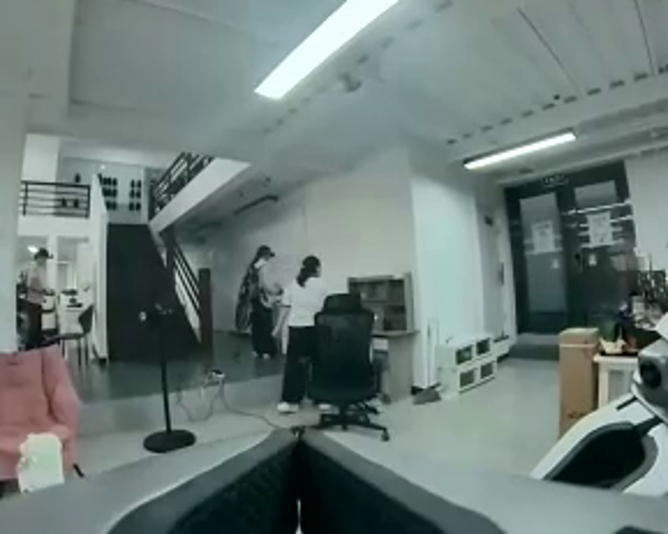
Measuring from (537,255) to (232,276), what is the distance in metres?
5.02

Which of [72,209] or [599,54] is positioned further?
[72,209]

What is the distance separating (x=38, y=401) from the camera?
1682 millimetres

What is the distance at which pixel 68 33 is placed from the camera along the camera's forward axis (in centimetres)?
140.3

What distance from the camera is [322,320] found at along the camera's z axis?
9.508 feet

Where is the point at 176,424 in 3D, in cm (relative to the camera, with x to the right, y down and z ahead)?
(-138.3, 143.1, 280.5)

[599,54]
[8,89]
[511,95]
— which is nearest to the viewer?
[8,89]

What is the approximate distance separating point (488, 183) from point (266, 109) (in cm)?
364.0

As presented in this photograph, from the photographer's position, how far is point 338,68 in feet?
8.15

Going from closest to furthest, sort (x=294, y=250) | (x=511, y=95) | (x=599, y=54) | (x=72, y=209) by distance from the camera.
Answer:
(x=599, y=54)
(x=511, y=95)
(x=294, y=250)
(x=72, y=209)

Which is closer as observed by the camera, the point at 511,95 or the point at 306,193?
the point at 511,95

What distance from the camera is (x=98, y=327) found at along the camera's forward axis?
12.982 feet

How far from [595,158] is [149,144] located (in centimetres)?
543.6

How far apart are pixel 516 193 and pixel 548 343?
7.783 ft

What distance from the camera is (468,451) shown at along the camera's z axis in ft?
7.63

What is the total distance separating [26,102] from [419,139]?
13.009 ft

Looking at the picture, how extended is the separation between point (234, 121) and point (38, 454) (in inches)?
125.73

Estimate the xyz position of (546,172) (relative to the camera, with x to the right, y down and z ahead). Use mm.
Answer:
(3027, -1313, 4537)

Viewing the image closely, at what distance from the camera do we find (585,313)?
4.56 metres

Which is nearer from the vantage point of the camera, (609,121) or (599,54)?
(599,54)

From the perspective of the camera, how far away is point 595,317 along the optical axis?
4456 mm

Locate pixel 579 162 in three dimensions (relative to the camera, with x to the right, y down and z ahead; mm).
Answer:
(3382, -1391, 4250)

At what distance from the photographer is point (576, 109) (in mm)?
3028
